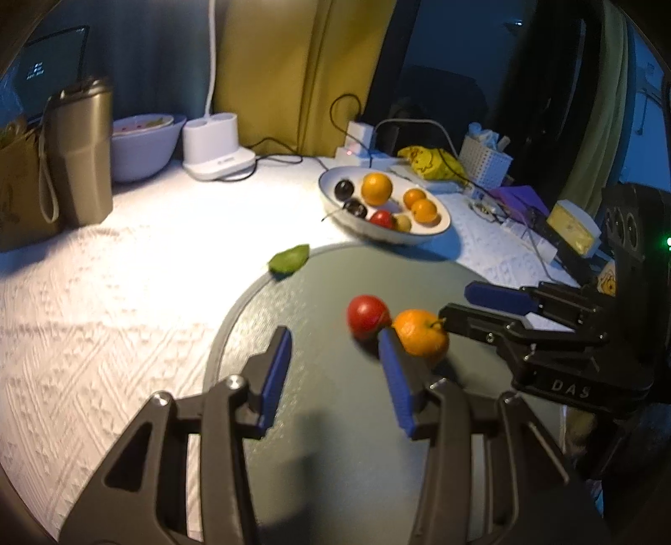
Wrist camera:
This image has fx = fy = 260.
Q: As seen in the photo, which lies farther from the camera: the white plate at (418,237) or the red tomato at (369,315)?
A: The white plate.
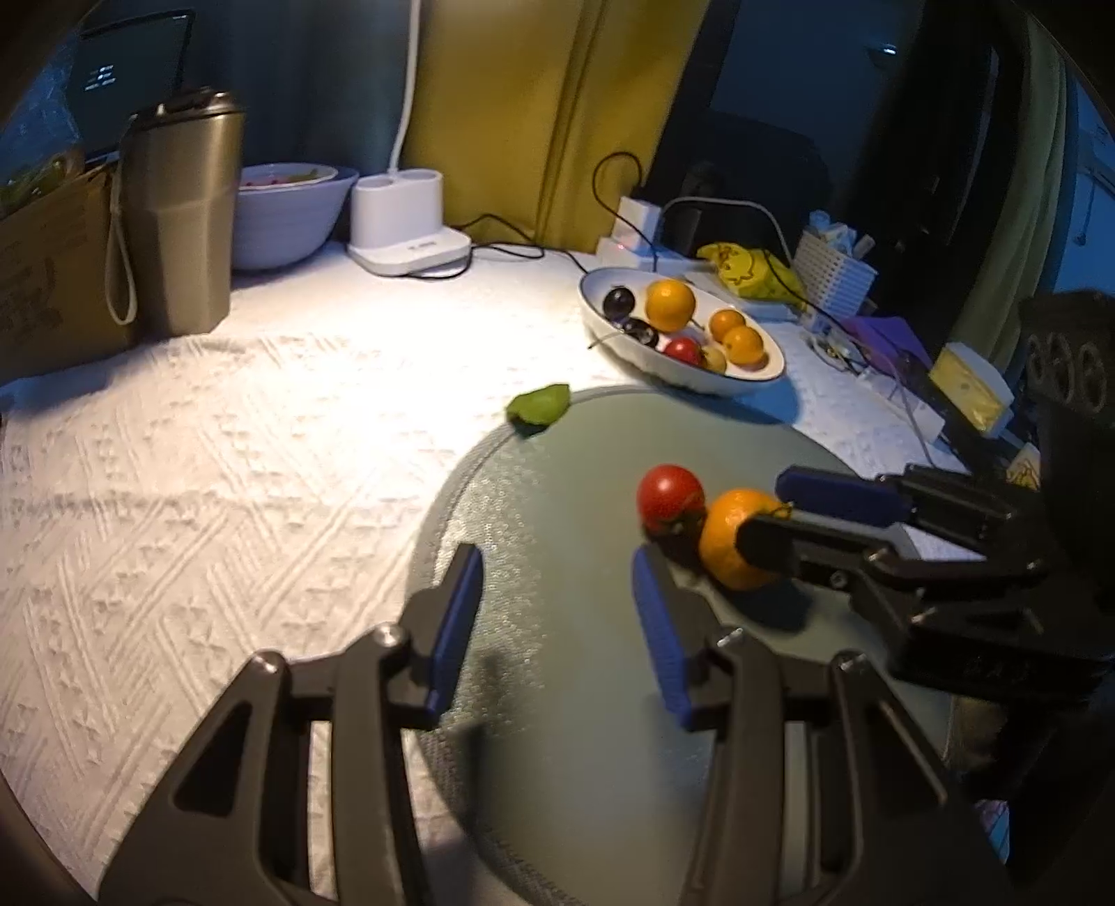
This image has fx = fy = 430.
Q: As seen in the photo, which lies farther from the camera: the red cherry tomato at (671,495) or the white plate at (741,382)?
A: The white plate.
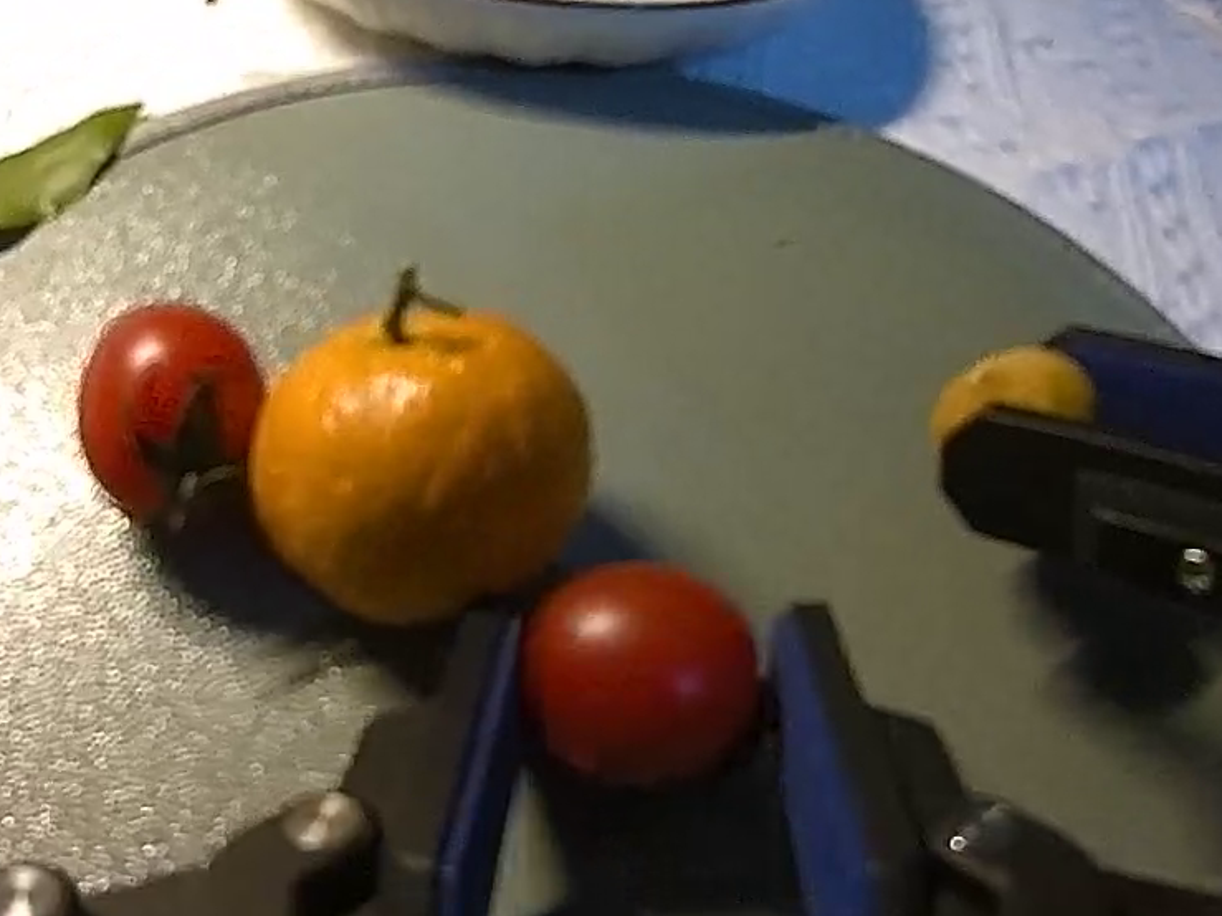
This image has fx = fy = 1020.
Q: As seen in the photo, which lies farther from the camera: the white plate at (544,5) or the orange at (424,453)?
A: The white plate.
